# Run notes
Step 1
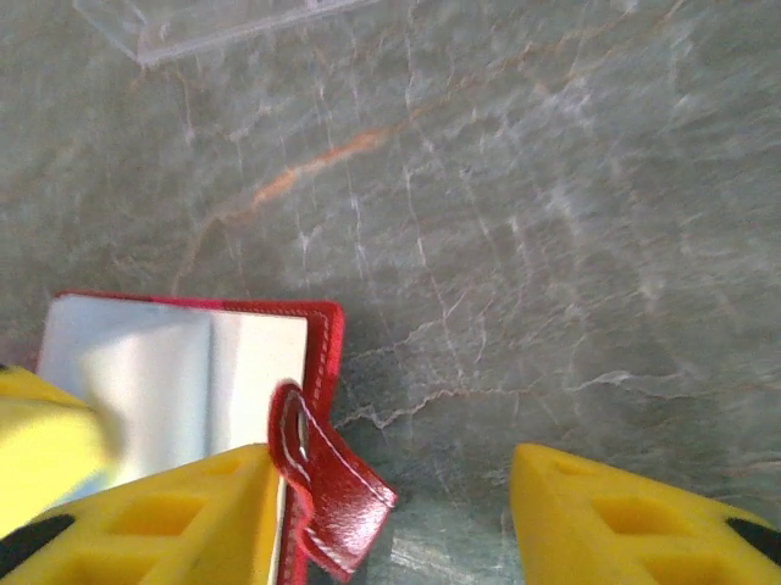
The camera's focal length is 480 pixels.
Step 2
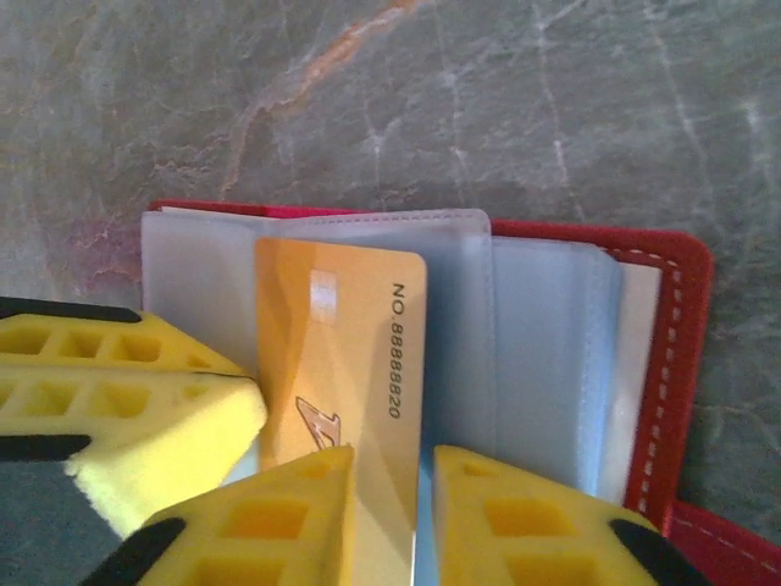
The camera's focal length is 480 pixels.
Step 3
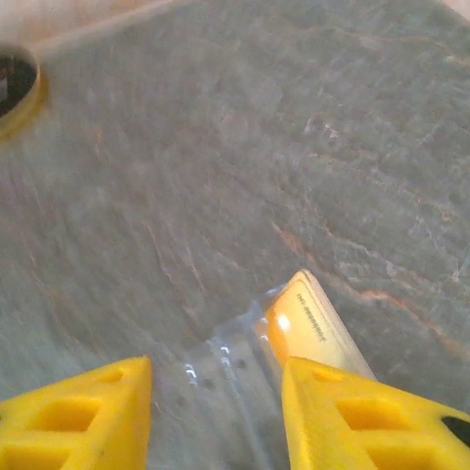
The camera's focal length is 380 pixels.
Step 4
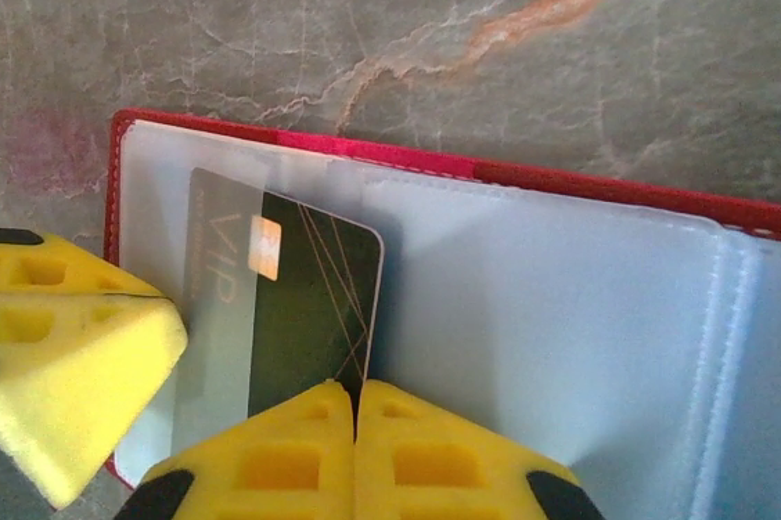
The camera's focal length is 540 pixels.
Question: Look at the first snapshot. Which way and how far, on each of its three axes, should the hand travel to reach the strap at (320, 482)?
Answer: In the tool frame, the strap at (320, 482) is offset from the fingertips by 0.016 m left, 0.009 m down and 0.005 m forward.

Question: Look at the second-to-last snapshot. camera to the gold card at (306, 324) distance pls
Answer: The distance between the lens and the gold card at (306, 324) is 0.185 m.

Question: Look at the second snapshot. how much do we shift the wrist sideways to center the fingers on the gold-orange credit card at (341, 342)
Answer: For the fingers to line up with the gold-orange credit card at (341, 342), the hand should shift 0.011 m left.

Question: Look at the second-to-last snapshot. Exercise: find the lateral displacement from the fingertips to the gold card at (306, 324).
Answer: For the fingers to line up with the gold card at (306, 324), the hand should shift 0.043 m right.

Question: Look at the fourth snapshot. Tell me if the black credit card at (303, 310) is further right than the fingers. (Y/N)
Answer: N

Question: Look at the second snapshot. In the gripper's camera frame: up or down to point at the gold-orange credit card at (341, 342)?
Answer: In image space, the end effector points at the gold-orange credit card at (341, 342) after moving up.

